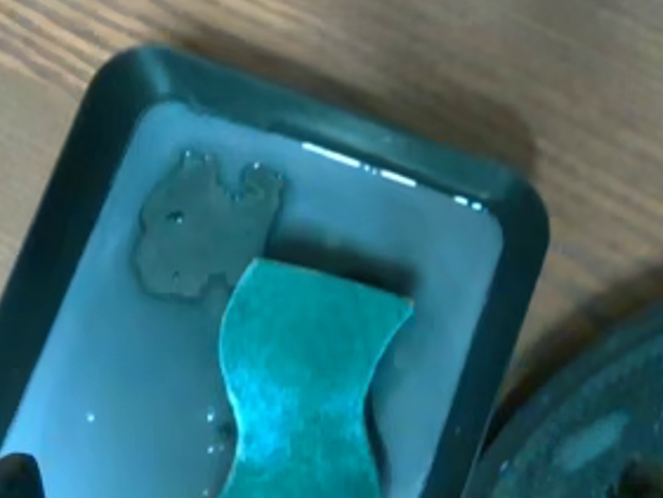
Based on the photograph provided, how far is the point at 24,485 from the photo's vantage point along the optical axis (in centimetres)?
9.2

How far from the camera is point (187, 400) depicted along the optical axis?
0.32 metres

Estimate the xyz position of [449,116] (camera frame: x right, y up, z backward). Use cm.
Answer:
(5.3, 5.9, -34.3)

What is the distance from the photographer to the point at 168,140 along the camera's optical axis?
0.34 m

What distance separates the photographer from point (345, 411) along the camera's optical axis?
301mm

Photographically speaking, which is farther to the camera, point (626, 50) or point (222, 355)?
point (626, 50)

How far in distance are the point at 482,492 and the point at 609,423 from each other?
0.198 ft

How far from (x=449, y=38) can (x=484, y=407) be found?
0.537ft

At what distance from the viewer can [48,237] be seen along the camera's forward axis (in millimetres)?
305

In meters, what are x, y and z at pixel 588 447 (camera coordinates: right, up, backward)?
(0.106, -0.082, -0.318)

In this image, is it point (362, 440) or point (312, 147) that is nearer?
point (362, 440)

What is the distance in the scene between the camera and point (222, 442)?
322 mm

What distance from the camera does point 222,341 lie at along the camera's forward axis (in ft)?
1.00

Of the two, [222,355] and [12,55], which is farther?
[12,55]

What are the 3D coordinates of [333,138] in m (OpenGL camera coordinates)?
(0.001, 0.048, -0.332)

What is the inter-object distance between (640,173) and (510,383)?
4.32 inches

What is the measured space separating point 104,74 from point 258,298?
0.366 feet

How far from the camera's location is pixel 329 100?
0.34m

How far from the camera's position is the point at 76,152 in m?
0.31

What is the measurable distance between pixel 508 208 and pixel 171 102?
6.09 inches

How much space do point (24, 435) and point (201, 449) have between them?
0.244ft
